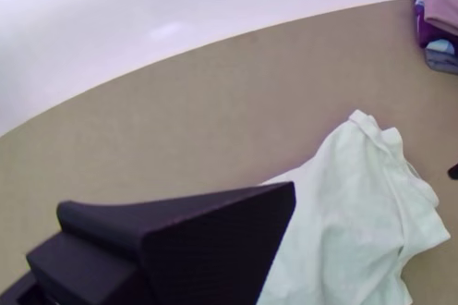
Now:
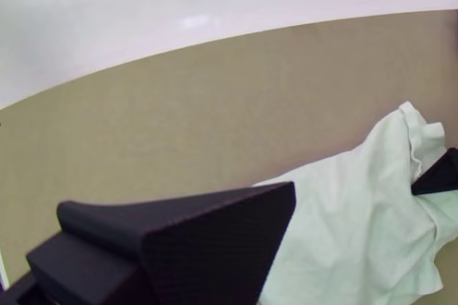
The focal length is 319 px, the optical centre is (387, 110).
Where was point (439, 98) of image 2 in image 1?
[396, 97]
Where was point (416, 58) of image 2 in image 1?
[367, 56]
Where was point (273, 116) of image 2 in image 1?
[215, 138]
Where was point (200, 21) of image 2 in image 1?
[137, 44]
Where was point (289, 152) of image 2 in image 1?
[235, 174]
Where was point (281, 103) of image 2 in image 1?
[222, 122]
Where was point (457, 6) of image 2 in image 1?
out of view
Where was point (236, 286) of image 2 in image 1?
on the gripper
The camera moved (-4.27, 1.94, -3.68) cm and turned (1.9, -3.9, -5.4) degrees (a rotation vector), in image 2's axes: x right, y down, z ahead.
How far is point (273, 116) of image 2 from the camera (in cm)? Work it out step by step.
Same point in image 1: (215, 138)
Lens distortion: too large to triangulate
Depth ≈ 41.2 cm
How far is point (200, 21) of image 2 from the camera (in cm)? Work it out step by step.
Same point in image 1: (137, 44)
Lens distortion: too large to triangulate
Depth ≈ 40.9 cm
